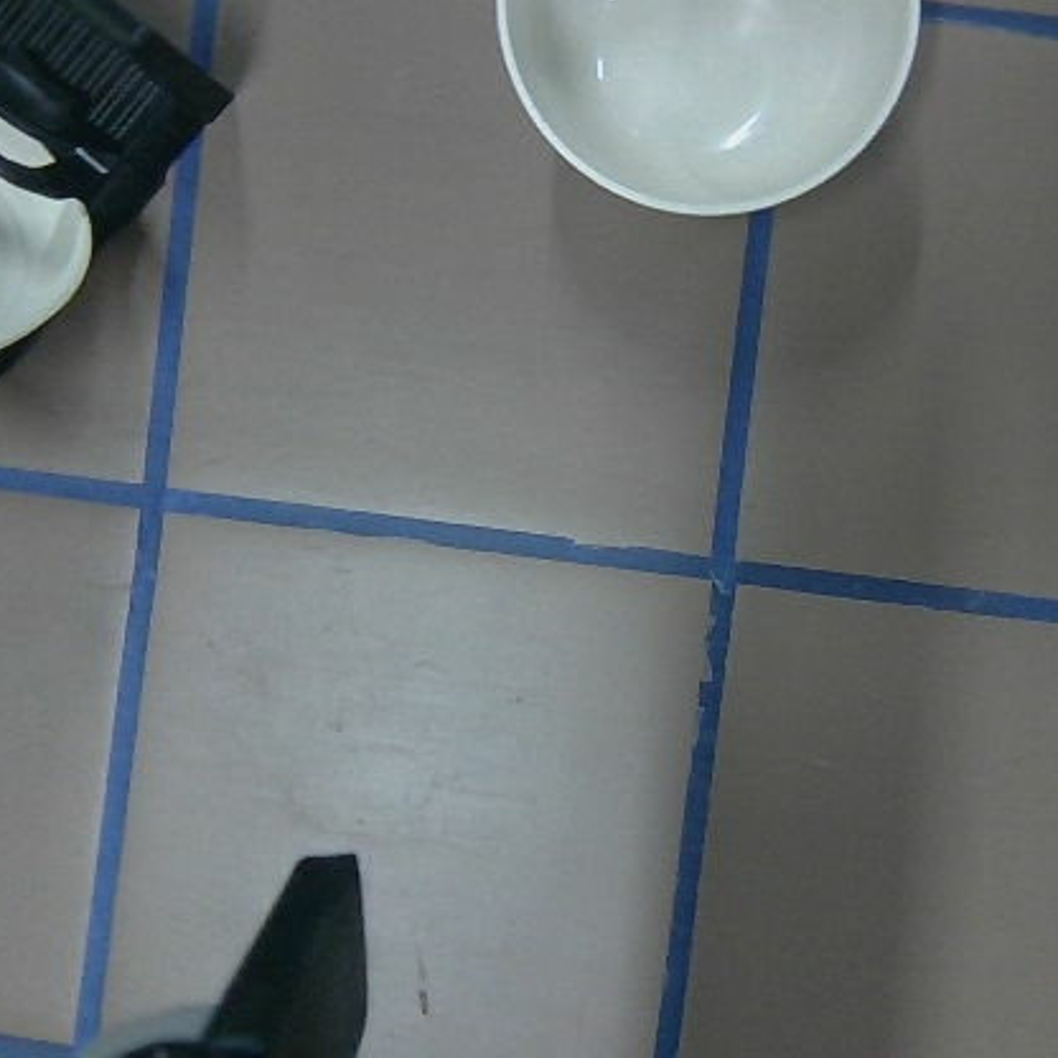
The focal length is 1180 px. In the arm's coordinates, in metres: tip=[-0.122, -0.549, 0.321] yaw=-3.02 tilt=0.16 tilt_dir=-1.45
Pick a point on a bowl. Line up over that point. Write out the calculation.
Bowl: at (705, 3)
Going straight down, the gripper lands at: (663, 624)
Offset right in the picture: about 0.023 m
Offset up in the picture: about 0.253 m
Picture right, in the arm's axes = (cos(yaw), sin(yaw)) = (cos(-3.02), sin(-3.02)) = (-0.993, -0.121)
Picture up, in the arm's axes = (-sin(yaw), cos(yaw)) = (0.121, -0.993)
Move = offset right * picture right + offset up * picture up = 0.023 * (-0.993, -0.121) + 0.253 * (0.121, -0.993) = (0.008, -0.254) m
Target = tip + move = (-0.122, -0.549) + (0.008, -0.254) = (-0.114, -0.803) m
Length of the move = sqrt(0.008^2 + (-0.254)^2) = 0.254 m
Lined up before moving (within 0.02 m)? 0.254 >= 0.02, so no
